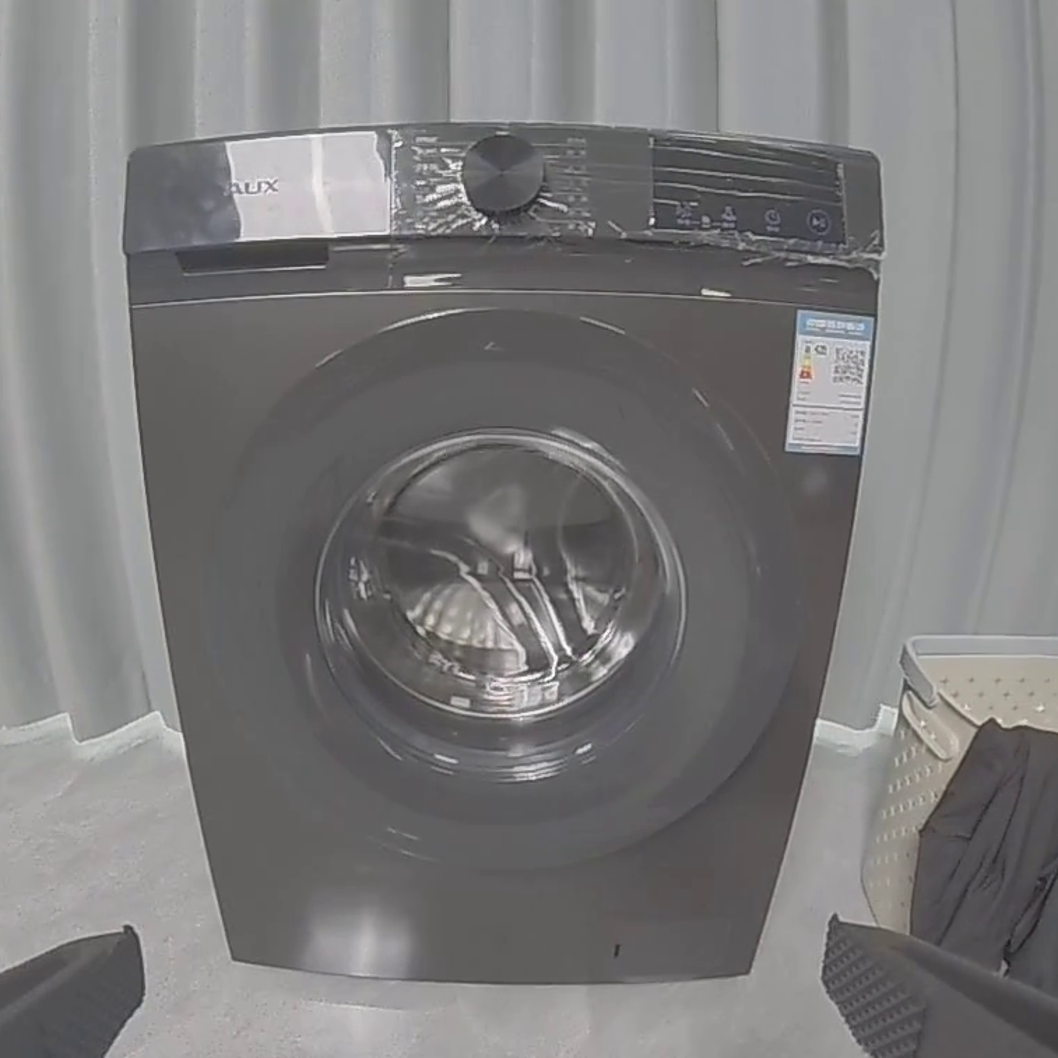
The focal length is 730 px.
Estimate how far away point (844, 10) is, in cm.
88.5
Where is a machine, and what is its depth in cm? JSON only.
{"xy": [510, 415], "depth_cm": 51.8}
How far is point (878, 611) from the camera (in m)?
1.151
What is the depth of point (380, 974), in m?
0.743
